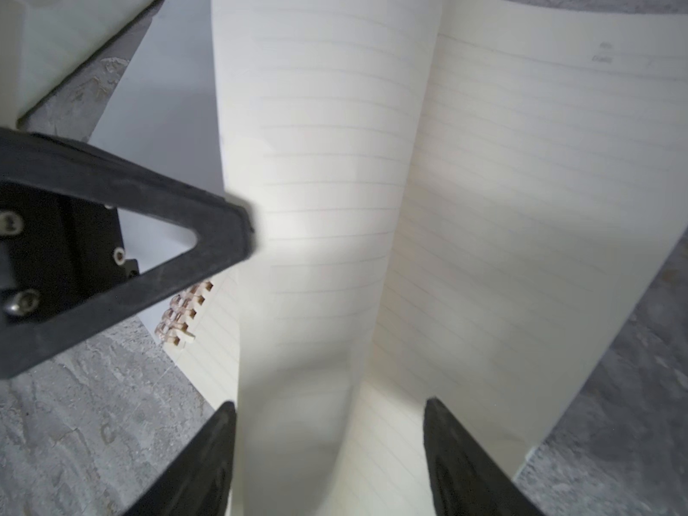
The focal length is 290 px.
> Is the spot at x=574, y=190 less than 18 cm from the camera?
yes
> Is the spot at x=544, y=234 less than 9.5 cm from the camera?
no
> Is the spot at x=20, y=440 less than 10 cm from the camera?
no
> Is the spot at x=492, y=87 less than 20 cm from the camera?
yes
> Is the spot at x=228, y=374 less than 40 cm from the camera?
yes
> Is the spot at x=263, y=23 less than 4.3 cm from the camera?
no
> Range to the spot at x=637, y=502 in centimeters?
Roughly 11.4 cm from the viewpoint.
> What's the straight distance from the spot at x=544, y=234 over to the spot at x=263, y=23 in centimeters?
Close to 13.6 cm.
